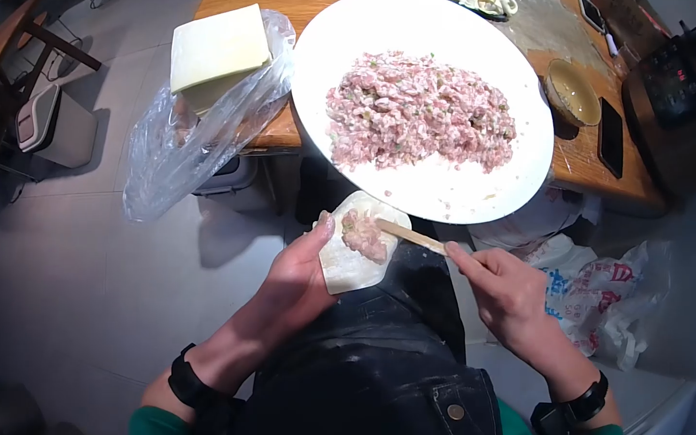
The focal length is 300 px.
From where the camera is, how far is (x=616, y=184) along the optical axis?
375 millimetres

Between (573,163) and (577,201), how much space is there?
1.569 feet

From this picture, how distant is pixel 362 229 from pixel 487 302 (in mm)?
136

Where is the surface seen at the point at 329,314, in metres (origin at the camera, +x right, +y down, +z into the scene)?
(-0.024, 0.130, 0.385)

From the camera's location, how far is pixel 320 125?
0.301 metres

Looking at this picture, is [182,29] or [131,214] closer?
[182,29]

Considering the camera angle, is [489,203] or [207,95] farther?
[489,203]

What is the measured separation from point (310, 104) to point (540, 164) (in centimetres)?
29.5

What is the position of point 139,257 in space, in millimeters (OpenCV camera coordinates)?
(-821, 138, 953)

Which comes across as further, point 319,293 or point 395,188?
point 395,188

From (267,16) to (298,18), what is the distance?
98 millimetres

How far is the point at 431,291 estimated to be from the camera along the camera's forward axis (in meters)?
0.409

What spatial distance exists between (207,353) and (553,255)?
96.0 cm

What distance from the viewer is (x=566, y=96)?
1.182 ft

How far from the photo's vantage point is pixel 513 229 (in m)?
0.839

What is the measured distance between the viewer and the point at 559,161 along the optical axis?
1.193 feet

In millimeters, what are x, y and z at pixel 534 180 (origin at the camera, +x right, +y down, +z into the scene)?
(233, -51, 320)

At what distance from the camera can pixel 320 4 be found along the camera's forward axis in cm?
36.0

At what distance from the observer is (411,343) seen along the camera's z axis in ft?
1.059

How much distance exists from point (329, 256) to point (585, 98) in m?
0.469

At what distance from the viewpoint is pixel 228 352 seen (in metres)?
0.244
